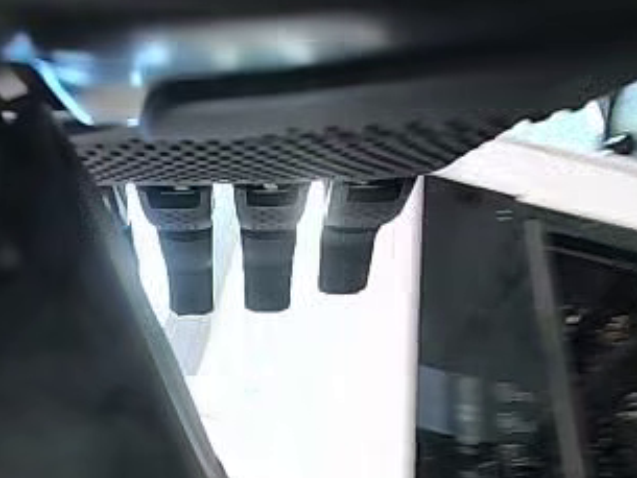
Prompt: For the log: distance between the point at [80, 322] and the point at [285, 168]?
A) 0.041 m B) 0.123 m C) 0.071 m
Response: A)

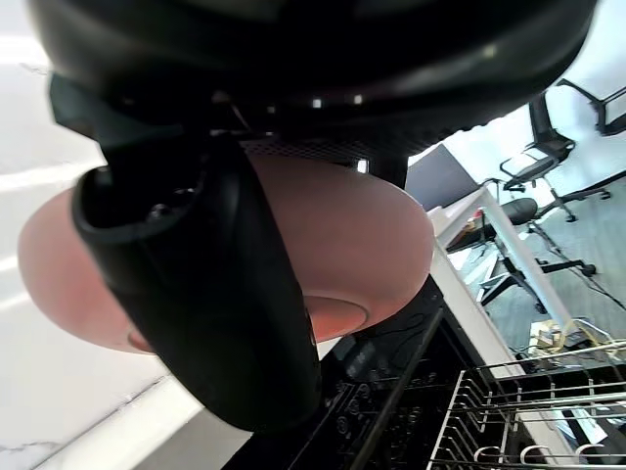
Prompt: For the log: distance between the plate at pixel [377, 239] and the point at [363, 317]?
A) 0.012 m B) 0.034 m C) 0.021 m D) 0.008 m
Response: B)

